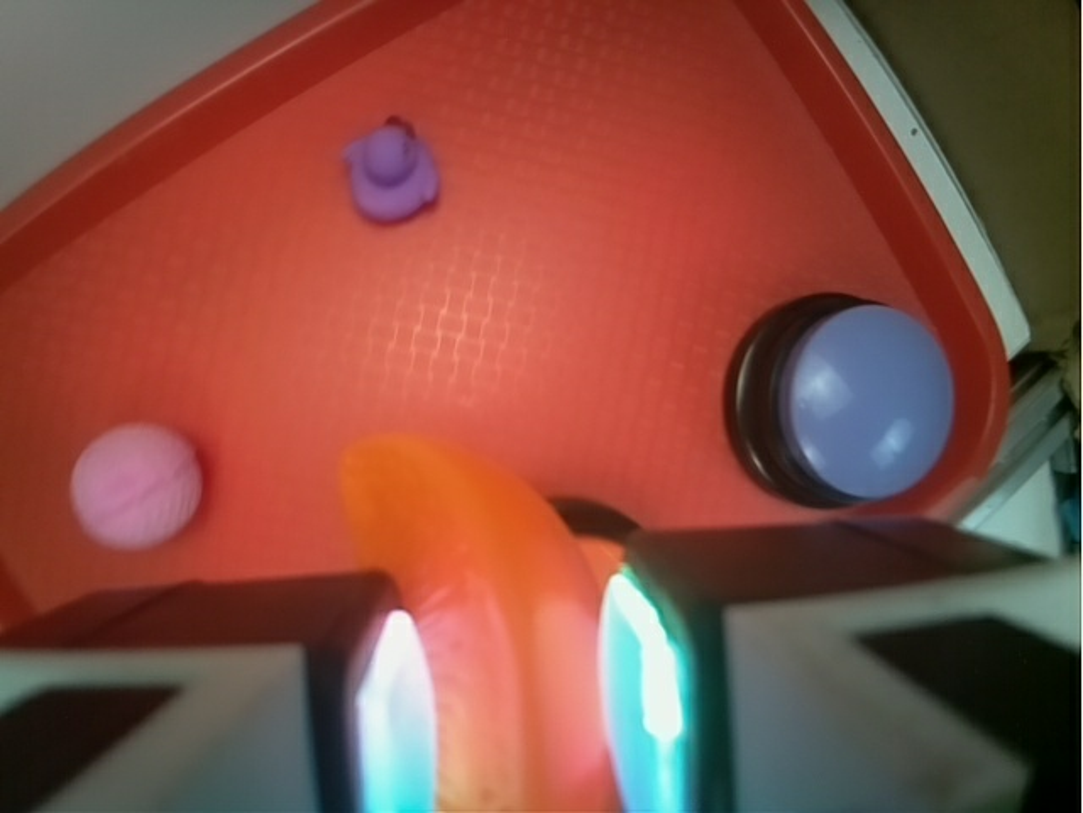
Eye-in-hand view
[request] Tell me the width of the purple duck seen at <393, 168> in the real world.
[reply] 33 millimeters
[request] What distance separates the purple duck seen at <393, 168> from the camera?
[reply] 199 millimeters
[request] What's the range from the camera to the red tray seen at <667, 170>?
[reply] 228 millimeters
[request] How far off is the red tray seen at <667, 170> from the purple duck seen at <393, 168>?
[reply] 112 millimeters
